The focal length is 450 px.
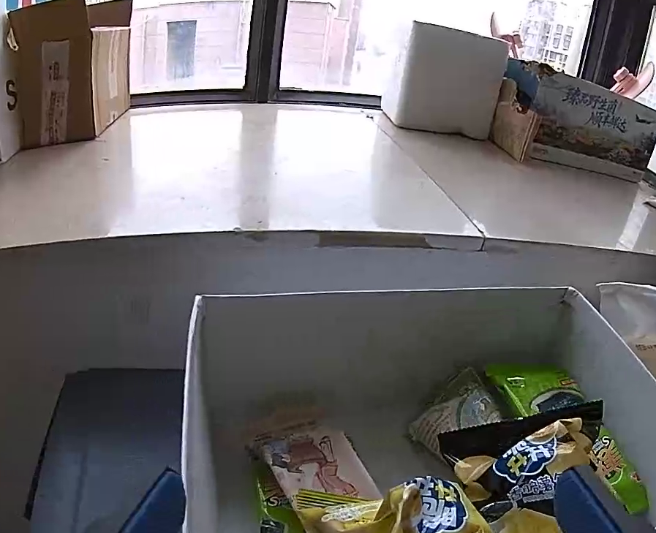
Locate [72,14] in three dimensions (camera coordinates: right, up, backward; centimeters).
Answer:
(-33.6, 34.2, -45.0)

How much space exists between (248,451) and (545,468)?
0.20 m

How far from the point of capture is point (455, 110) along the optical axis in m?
0.68

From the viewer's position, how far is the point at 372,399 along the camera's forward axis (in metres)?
0.33

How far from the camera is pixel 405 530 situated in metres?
0.17

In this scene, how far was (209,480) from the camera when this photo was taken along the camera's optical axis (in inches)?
9.33

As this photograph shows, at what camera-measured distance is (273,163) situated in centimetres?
47.8

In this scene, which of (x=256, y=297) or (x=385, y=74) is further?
(x=385, y=74)

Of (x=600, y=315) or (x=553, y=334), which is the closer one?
(x=600, y=315)

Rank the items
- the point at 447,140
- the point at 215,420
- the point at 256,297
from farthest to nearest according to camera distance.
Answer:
1. the point at 447,140
2. the point at 215,420
3. the point at 256,297

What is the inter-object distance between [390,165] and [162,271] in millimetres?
288

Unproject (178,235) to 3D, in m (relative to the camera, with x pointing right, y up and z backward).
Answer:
(-0.112, 0.026, -0.323)

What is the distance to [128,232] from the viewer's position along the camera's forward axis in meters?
0.32

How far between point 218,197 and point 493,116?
1.662ft

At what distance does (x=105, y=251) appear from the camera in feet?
1.03

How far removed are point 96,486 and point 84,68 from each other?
0.52 m

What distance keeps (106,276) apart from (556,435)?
334mm

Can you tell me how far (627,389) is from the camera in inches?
10.11

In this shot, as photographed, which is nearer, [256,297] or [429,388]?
[256,297]

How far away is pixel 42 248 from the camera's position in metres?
0.30

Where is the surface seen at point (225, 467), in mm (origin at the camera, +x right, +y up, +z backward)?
(-75, -138, -286)

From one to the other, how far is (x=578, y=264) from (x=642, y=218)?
23.6cm

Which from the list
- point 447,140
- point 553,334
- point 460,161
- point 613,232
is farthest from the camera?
point 447,140
